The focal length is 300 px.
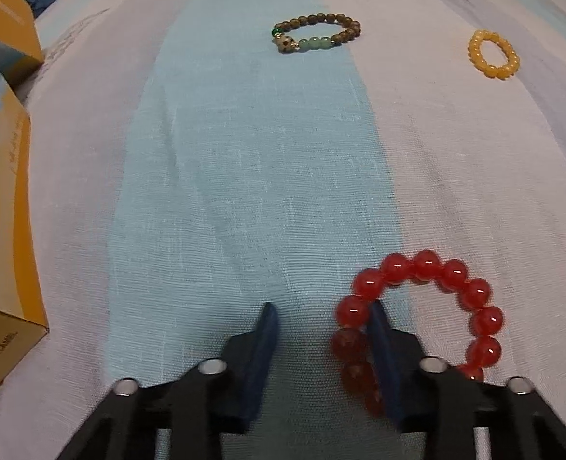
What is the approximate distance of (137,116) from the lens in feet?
0.55

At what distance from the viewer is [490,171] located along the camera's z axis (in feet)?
0.43

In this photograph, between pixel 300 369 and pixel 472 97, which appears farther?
pixel 472 97

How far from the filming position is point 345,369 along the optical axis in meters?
0.10

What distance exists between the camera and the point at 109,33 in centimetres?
25.6

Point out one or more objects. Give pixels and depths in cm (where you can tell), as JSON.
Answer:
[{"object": "red bead bracelet", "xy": [425, 305]}, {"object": "cloth", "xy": [252, 157], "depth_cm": 14.5}, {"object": "yellow bead bracelet", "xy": [492, 53]}]

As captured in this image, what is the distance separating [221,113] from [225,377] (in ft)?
0.45

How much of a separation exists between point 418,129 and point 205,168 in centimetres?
11.6

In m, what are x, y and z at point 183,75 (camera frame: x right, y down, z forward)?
(-0.073, -0.107, 0.180)

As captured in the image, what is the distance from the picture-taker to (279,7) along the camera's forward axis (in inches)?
8.67

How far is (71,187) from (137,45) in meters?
0.16

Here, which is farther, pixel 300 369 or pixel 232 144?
pixel 232 144

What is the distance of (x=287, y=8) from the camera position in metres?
0.22

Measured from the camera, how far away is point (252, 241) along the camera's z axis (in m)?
0.13

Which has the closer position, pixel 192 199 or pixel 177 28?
pixel 192 199

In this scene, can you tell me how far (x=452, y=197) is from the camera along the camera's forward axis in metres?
0.13

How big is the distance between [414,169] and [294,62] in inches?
4.16

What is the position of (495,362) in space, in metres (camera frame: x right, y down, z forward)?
(0.089, 0.057, 0.094)
